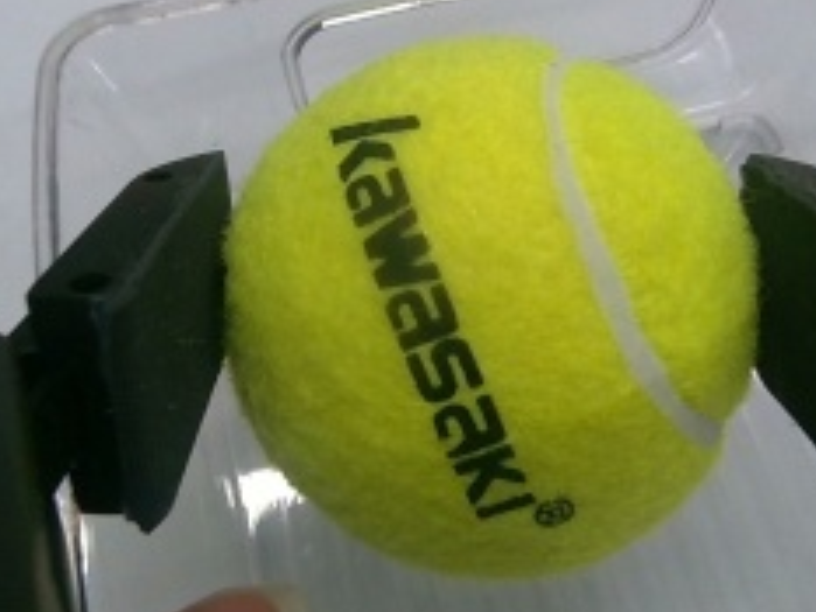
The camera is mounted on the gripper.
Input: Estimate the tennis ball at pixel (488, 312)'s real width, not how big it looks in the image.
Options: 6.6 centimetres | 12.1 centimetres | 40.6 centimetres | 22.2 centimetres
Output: 6.6 centimetres
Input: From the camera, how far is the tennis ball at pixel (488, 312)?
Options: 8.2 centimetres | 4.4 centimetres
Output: 8.2 centimetres
